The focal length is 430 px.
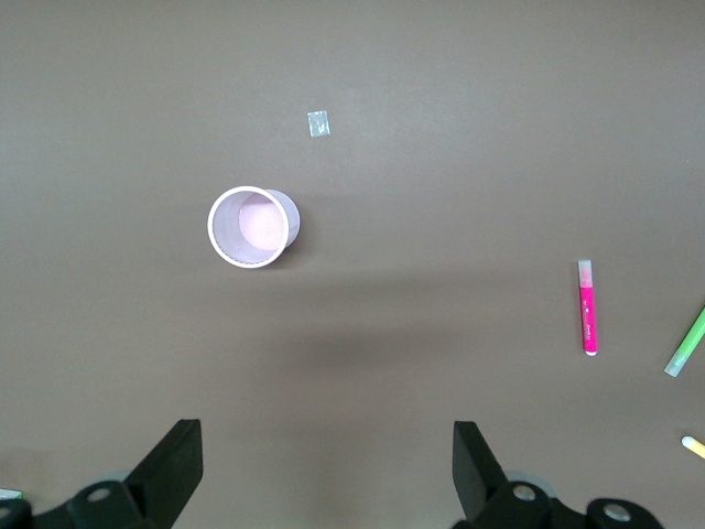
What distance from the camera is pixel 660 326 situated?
58.0cm

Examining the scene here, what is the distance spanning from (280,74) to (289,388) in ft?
1.40

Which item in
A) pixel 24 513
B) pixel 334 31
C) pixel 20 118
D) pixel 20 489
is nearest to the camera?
pixel 24 513

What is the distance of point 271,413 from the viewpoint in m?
0.63

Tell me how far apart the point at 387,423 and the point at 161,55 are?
22.86 inches

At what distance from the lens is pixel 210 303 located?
1.955 feet

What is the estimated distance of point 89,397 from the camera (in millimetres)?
635

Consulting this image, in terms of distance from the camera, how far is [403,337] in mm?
597

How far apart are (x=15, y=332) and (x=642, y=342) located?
89.2cm

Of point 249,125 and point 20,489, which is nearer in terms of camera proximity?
point 249,125

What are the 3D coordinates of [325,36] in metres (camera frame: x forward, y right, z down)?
(0.516, -0.037, -0.282)

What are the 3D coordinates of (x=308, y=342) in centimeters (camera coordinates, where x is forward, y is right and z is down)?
(60.3, -6.6, 10.3)

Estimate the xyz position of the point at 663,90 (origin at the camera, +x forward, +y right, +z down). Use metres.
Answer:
(0.509, 0.370, -0.215)

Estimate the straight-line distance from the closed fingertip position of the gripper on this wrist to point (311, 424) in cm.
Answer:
50.0

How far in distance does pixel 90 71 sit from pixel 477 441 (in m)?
0.63

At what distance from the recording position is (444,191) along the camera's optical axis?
551 mm

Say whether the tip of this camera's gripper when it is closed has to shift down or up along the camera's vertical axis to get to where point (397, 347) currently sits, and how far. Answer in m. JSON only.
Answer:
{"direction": "down", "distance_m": 0.048}

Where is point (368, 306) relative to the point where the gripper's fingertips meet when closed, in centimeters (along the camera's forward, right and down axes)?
(42.5, 2.8, -1.0)

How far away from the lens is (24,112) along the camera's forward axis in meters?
0.55

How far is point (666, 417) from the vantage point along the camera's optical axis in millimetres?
606

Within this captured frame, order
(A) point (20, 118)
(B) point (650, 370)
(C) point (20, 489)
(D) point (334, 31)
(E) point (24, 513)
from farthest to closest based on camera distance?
(C) point (20, 489) > (B) point (650, 370) > (A) point (20, 118) > (D) point (334, 31) > (E) point (24, 513)

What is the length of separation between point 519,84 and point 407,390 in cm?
43.0

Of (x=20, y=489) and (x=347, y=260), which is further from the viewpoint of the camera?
(x=20, y=489)

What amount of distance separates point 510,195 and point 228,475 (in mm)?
583

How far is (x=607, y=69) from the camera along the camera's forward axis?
505mm

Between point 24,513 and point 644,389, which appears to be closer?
point 24,513

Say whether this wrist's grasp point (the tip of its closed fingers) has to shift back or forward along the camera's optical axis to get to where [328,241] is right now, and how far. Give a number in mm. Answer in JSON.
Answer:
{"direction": "forward", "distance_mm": 407}
